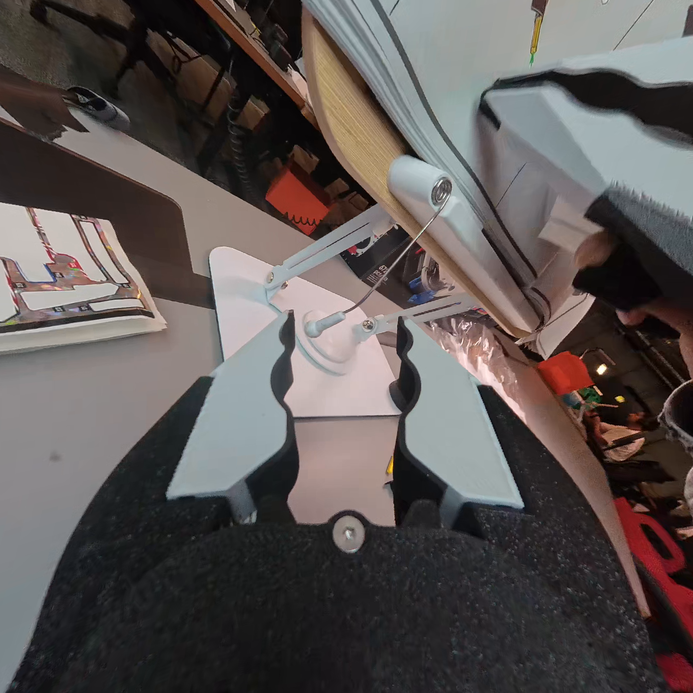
nearest pick (point 528,114, point 509,269): Point 528,114
distance from camera to point 118,98: 1.43 m
point 470,657-to-point 64,46 depth gap: 1.32 m
point 478,438 range from camera: 0.07 m
point 449,122 depth value: 0.12 m
point 528,114–point 64,46 distance: 2.28 m
